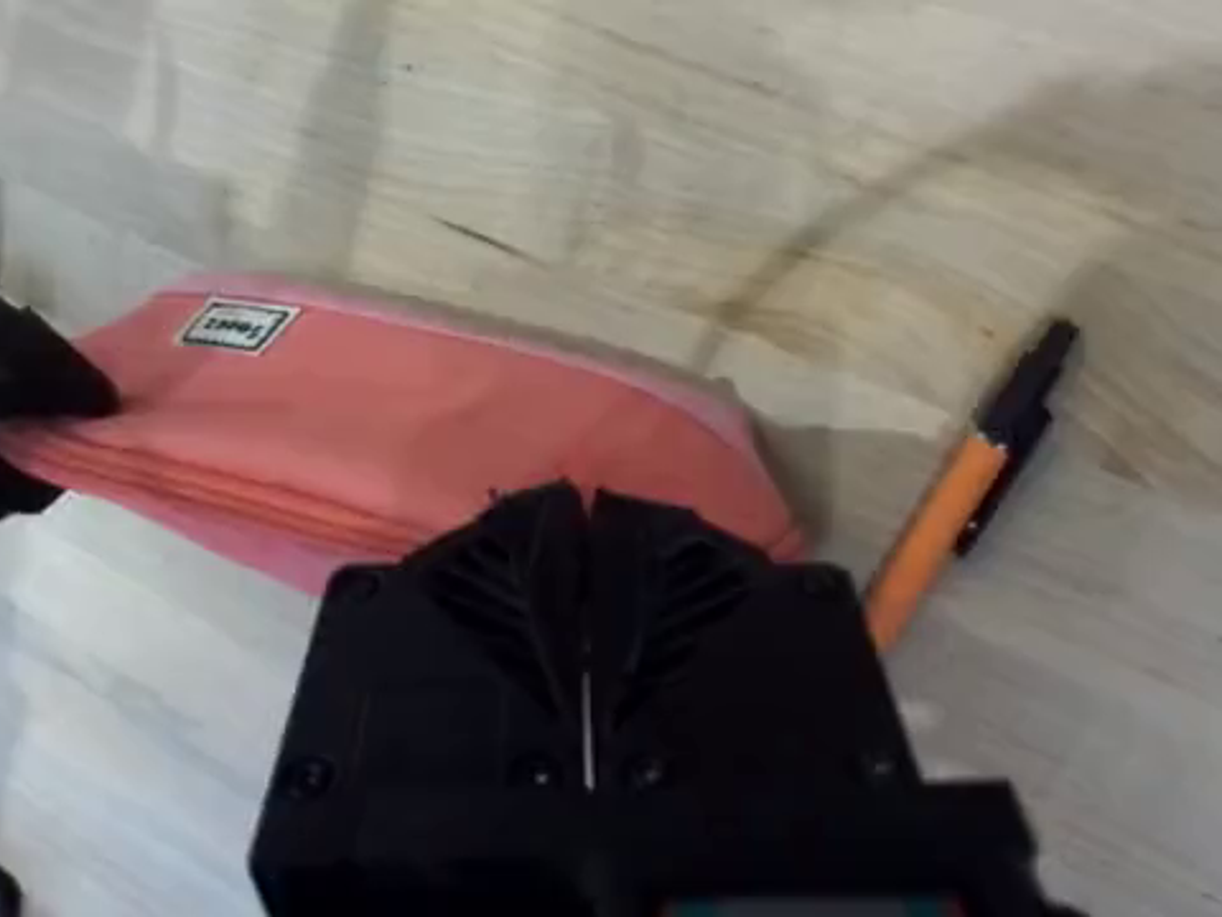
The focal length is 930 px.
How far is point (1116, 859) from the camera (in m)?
0.25
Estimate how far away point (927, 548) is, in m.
0.24
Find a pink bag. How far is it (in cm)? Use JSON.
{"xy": [329, 424], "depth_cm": 23.3}
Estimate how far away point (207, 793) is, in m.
0.39
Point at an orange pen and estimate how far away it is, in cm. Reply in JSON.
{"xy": [958, 508], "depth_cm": 23.9}
